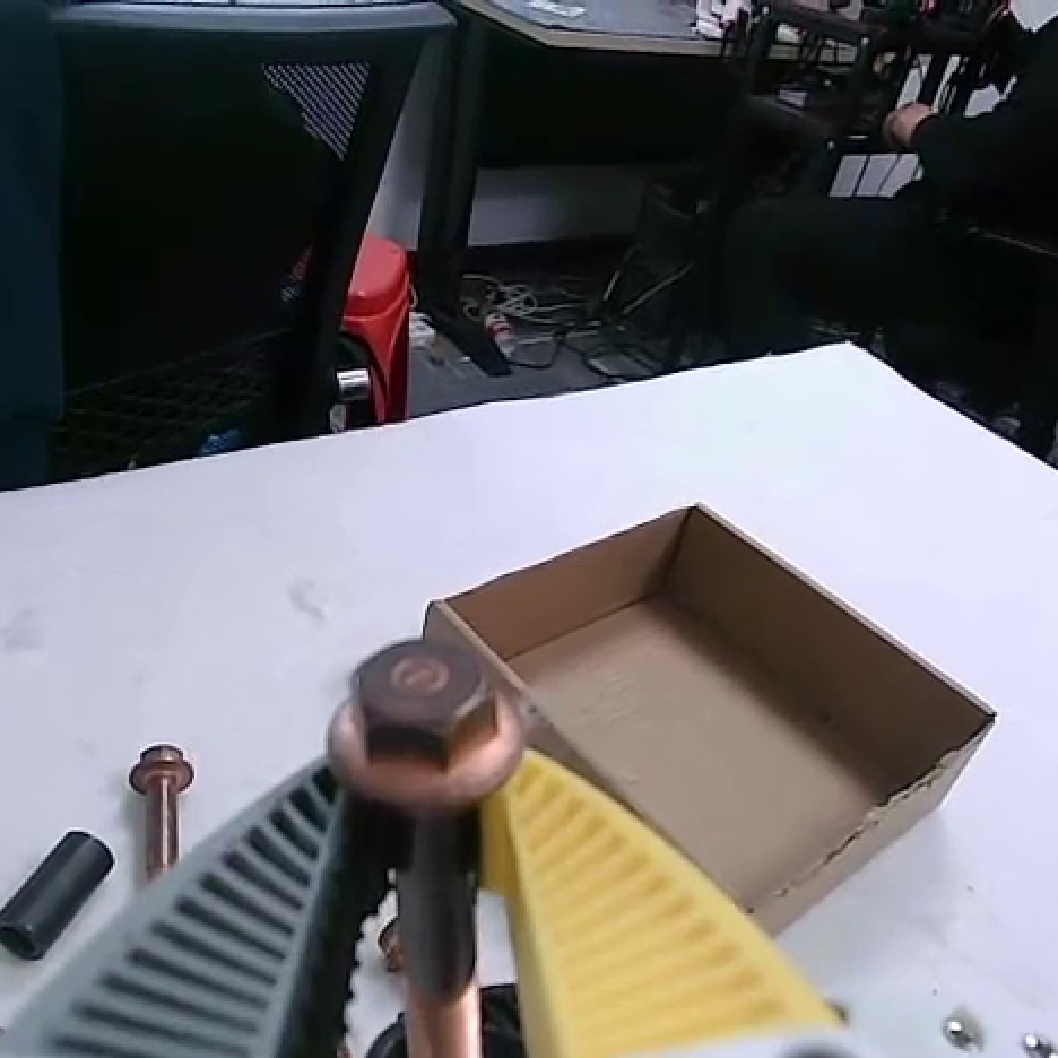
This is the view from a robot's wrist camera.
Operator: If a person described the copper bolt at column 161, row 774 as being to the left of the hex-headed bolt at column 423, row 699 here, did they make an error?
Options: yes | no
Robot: no
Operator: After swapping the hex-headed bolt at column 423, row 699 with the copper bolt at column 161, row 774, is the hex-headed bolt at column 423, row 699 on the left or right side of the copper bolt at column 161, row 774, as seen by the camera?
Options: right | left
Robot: left
